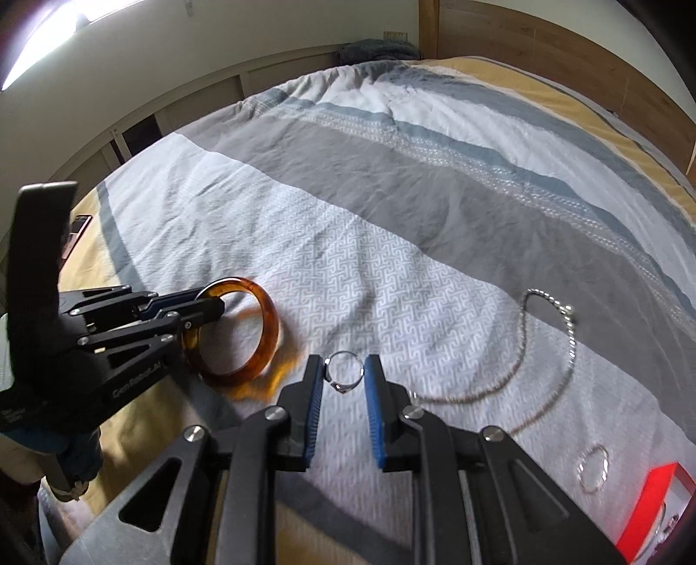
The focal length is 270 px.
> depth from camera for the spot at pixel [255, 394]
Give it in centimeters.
Around 15.0 centimeters.
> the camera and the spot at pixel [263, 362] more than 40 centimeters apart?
No.
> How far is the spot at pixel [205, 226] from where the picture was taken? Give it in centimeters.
Around 23.3 centimeters.
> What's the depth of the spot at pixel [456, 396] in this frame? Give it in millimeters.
Around 139 millimeters.
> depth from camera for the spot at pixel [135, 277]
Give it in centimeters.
Around 19.9 centimeters.
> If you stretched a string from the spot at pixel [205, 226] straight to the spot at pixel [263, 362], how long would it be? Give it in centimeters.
Around 16.0 centimeters.
